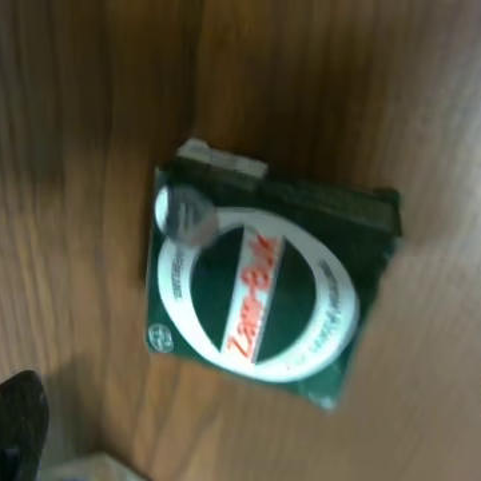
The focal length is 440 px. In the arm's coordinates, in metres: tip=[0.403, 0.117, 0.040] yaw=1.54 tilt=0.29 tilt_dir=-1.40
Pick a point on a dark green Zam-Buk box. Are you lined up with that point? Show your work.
Dark green Zam-Buk box: pixel (271, 251)
Spot straight below the gripper: (280, 321)
Error right in the picture ~ -0.004 m
Error up in the picture ~ 0.021 m
Picture right, in the arm's axes = (cos(yaw), sin(yaw)) = (cos(1.54), sin(1.54)) = (0.031, 1.000)
Picture up, in the arm's axes = (-sin(yaw), cos(yaw)) = (-1.000, 0.031)
Move = error right * picture right + error up * picture up = -0.004 * (0.031, 1.000) + 0.021 * (-1.000, 0.031) = (-0.021, -0.003) m
Goal = tip + move = (0.403, 0.117) + (-0.021, -0.003) = (0.382, 0.114) m
Distance to move = sqrt((-0.021)**2 + (-0.003)**2) = 0.021 m
Lined up (within 0.02 m)? 0.021 >= 0.02, so no
